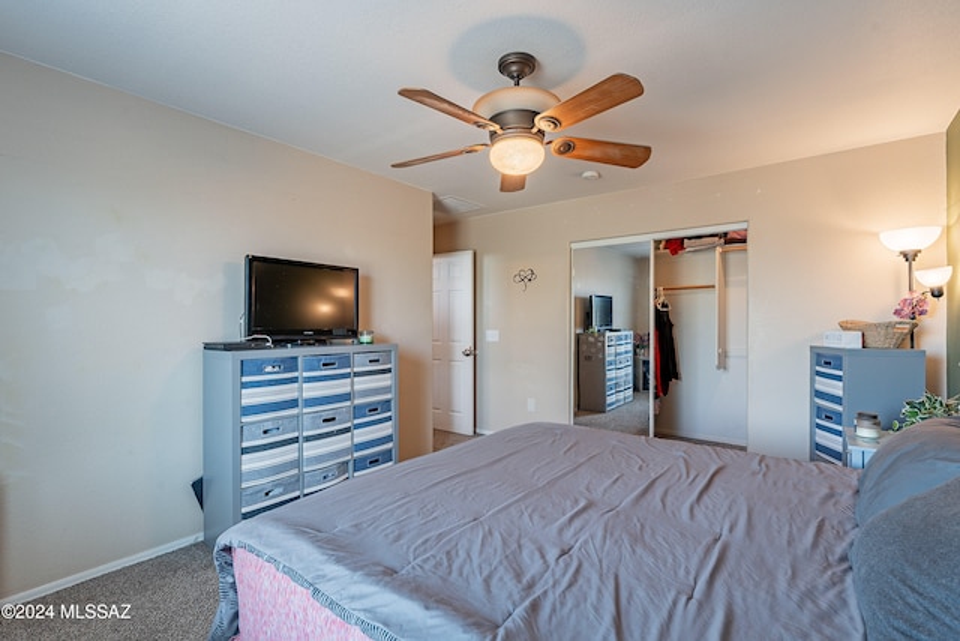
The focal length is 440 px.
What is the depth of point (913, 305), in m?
2.682
